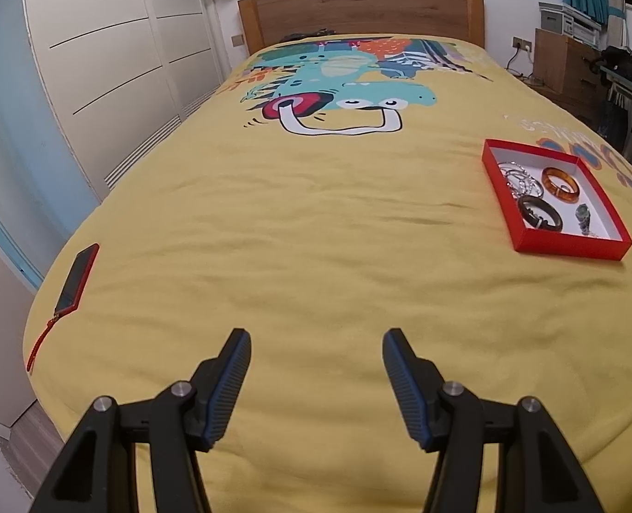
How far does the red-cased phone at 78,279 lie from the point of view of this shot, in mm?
Looks like 371 mm.

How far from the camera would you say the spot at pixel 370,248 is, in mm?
The spot at pixel 370,248 sits about 304 mm away.

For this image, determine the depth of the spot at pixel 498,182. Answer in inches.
Close to 12.3 in.

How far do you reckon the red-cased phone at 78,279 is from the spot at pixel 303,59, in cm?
The distance is about 131.0 cm.

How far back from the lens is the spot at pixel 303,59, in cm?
The camera is 113.5 cm from the spot at pixel 303,59.

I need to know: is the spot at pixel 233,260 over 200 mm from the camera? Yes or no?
Yes.

